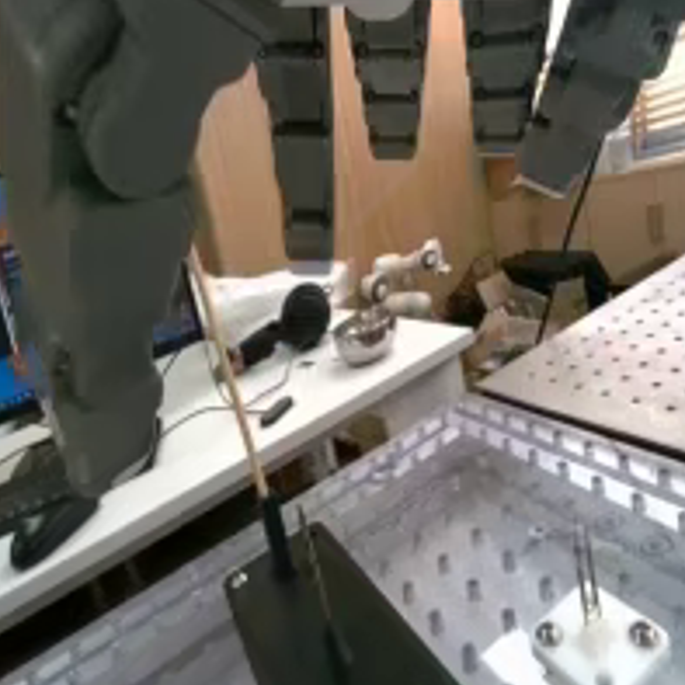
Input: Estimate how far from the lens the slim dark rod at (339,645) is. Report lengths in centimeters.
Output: 21.7 cm.
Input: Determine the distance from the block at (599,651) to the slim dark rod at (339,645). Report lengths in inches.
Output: 4.3 in.
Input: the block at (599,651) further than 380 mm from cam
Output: Nope.
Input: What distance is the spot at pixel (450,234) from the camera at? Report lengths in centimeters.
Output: 326.2 cm.
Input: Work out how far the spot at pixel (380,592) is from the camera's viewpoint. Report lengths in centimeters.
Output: 24.8 cm.
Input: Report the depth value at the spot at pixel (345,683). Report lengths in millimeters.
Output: 207 mm.
